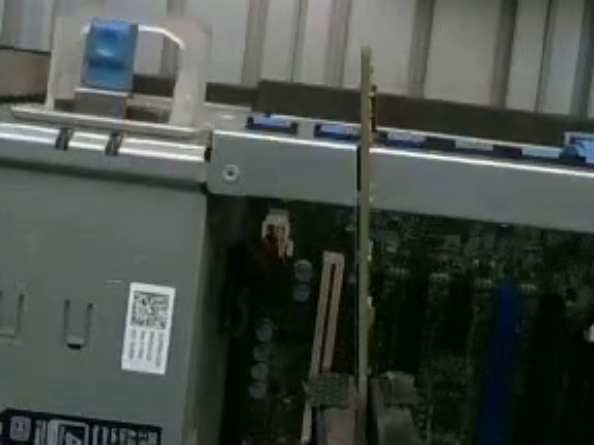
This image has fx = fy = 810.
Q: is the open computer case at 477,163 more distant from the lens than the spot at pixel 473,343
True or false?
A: False.
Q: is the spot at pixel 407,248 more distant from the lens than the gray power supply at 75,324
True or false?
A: True.
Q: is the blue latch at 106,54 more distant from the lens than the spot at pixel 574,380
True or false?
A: False.
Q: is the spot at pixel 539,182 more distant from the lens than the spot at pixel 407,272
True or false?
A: False.
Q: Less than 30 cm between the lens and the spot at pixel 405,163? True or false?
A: True.
